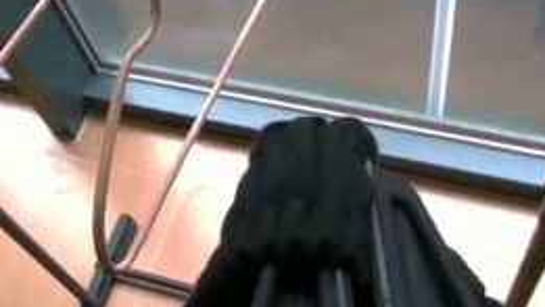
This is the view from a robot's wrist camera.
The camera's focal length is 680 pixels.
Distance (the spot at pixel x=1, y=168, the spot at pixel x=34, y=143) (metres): 0.1
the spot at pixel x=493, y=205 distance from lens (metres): 1.3
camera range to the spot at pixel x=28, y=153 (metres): 1.6
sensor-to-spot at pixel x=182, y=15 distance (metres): 1.4
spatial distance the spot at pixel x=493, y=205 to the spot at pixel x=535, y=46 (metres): 0.3
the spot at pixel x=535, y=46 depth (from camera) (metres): 1.1
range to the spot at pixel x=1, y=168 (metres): 1.6
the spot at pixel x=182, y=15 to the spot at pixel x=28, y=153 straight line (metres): 0.5
